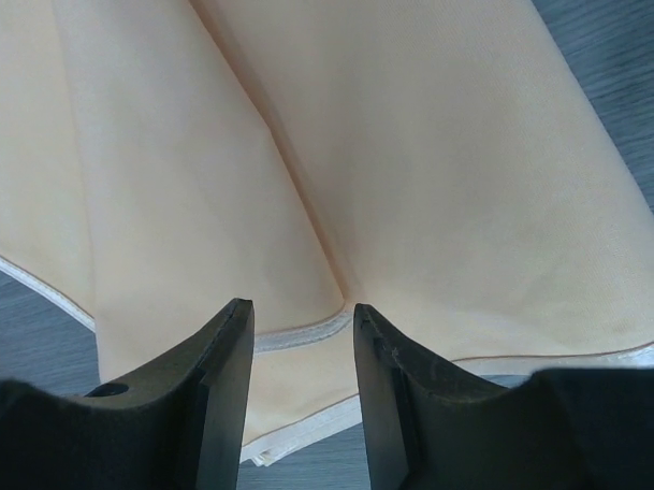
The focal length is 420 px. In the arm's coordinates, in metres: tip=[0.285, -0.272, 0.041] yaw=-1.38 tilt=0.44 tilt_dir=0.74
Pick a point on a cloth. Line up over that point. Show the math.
Cloth: pixel (409, 158)
Going straight down, the gripper lands at: (311, 290)
Offset right in the picture ≈ 0.030 m
Offset up in the picture ≈ 0.052 m
Picture right, in the arm's axes = (cos(yaw), sin(yaw)) = (cos(-1.38), sin(-1.38)) = (0.190, -0.982)
Picture up, in the arm's axes = (-sin(yaw), cos(yaw)) = (0.982, 0.190)
Move = offset right × picture right + offset up × picture up = 0.030 × (0.190, -0.982) + 0.052 × (0.982, 0.190) = (0.057, -0.020) m
New position = tip + move = (0.285, -0.272) + (0.057, -0.020) = (0.342, -0.292) m
Distance to move = √(0.057² + (-0.020)²) = 0.060 m
Lined up before the move (within 0.02 m)? 0.060 ≥ 0.02, so no
